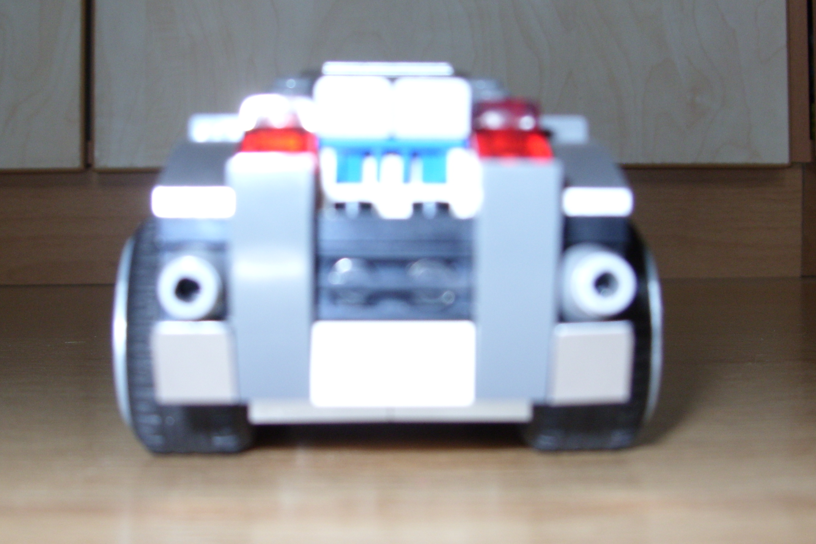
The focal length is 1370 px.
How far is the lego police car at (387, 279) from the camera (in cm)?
20.6
